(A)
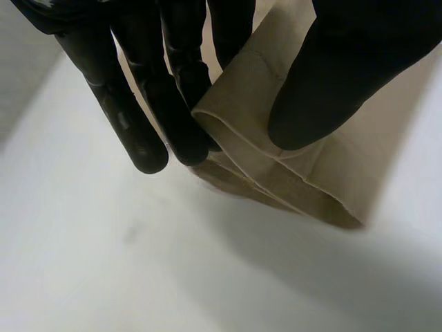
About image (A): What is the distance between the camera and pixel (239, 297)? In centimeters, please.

about 24.5 centimeters

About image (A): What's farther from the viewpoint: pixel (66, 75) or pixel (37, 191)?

pixel (66, 75)

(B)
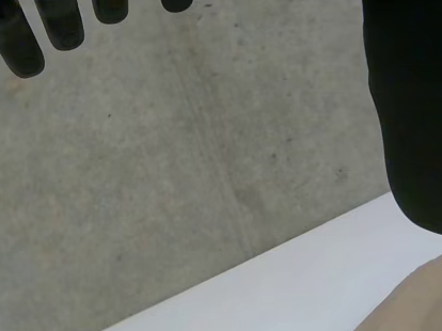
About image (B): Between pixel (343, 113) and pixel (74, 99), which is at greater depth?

pixel (343, 113)

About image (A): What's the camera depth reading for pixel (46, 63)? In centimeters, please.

about 65.1 centimeters

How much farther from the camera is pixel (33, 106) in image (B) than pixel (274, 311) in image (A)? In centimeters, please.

37.5 centimeters

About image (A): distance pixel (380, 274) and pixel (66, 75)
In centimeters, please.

about 71.6 centimeters

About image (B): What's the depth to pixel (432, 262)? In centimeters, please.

about 43.7 centimeters

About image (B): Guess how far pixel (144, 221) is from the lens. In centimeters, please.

about 67.5 centimeters

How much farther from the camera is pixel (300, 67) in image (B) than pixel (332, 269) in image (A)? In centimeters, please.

50.9 centimeters

